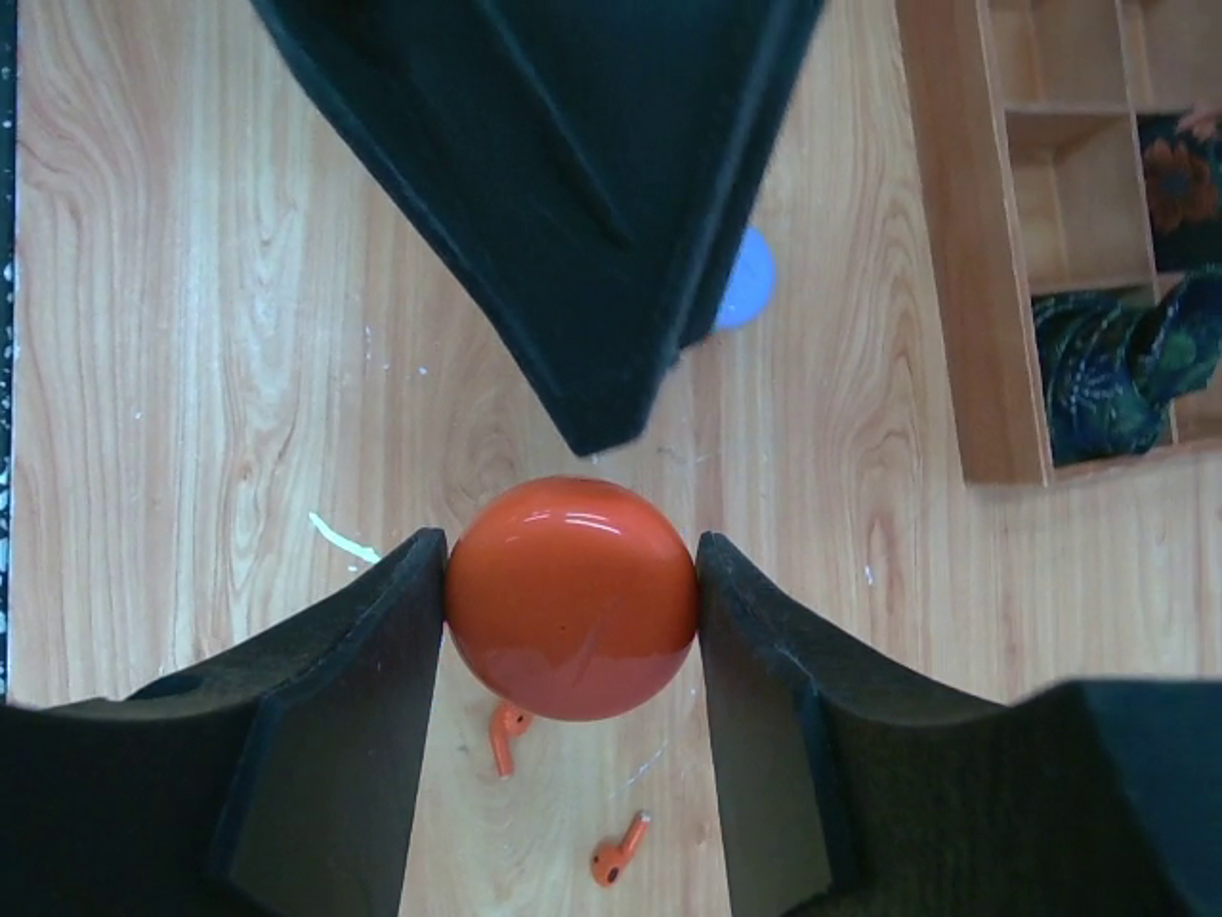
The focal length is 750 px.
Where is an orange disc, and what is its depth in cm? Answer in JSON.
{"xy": [569, 577], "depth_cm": 13.2}
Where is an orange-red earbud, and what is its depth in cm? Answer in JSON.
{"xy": [613, 858], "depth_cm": 30.8}
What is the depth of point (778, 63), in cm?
9.5
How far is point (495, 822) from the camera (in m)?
0.302
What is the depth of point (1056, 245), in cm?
40.2
